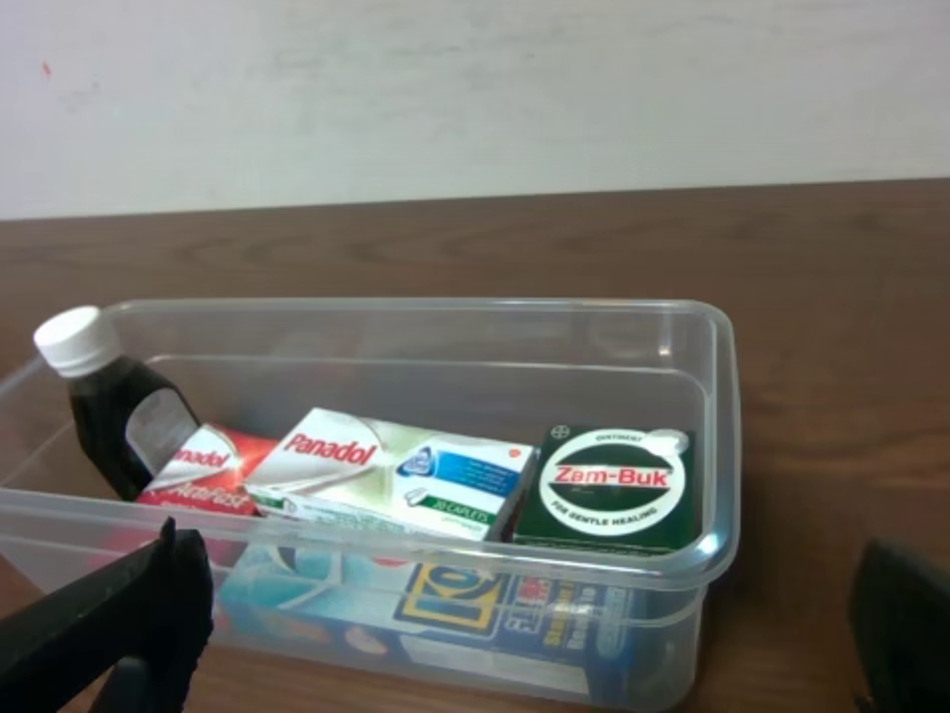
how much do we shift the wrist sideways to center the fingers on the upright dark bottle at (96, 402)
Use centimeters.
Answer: 20.5 cm left
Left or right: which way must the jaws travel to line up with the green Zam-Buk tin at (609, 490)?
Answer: right
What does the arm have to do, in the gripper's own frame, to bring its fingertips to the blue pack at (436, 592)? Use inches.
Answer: 1.3 in left; 3.9 in down; 3.8 in forward
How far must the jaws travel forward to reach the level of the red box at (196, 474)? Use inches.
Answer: 7.3 in
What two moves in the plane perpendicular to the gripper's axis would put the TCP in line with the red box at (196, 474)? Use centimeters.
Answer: 16.1 cm left; 11.2 cm down
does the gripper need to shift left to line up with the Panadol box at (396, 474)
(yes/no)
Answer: yes
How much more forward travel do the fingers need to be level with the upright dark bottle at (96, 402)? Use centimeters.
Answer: 19.3 cm
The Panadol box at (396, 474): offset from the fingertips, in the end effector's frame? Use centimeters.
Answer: 5.6 cm left; 8.7 cm down; 15.1 cm forward
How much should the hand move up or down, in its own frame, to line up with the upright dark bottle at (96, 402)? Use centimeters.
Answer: 7.7 cm down
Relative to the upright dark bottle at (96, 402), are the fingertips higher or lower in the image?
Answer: lower
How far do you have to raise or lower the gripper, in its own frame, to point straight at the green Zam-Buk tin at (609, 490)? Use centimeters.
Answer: 7.8 cm down
